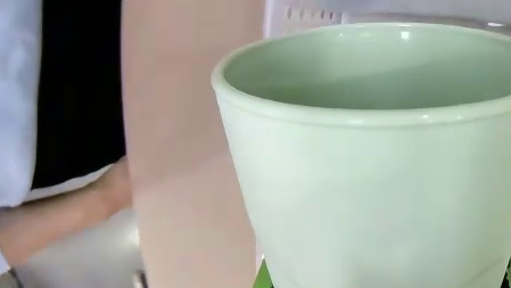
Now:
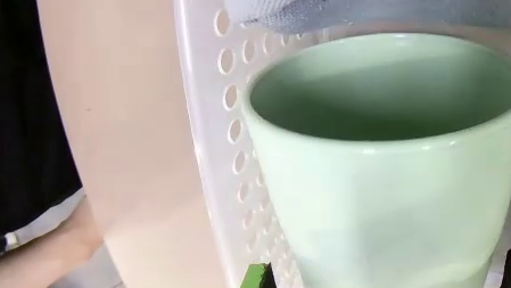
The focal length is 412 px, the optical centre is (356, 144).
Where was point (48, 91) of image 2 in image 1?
[109, 65]
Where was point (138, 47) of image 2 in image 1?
[206, 27]
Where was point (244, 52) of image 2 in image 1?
[298, 14]
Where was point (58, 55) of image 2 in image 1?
[131, 31]
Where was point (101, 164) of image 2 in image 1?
[149, 124]
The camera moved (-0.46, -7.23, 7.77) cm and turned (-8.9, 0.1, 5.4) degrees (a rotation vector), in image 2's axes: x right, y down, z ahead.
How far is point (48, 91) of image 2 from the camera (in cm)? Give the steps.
Same point in image 1: (109, 65)
Lens distortion: too large to triangulate
Depth by eye ≈ 29.3 cm
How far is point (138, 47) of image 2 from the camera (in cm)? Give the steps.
Same point in image 1: (206, 27)
Lens distortion: too large to triangulate
Depth by eye ≈ 21.4 cm
